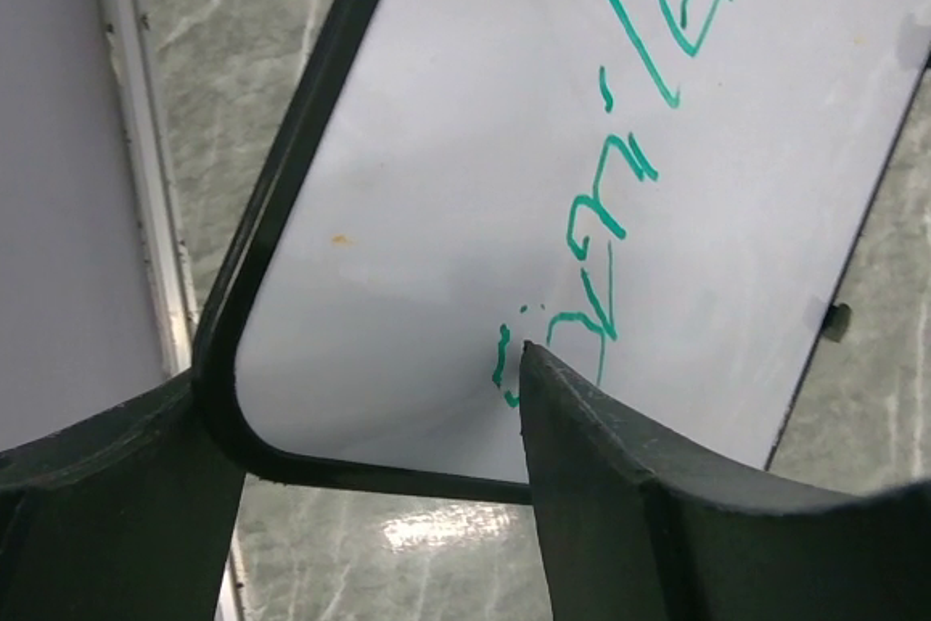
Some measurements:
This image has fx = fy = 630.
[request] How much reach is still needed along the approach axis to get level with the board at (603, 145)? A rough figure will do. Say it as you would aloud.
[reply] Four centimetres
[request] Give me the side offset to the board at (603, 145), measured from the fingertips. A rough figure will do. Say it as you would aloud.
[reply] Right by five centimetres
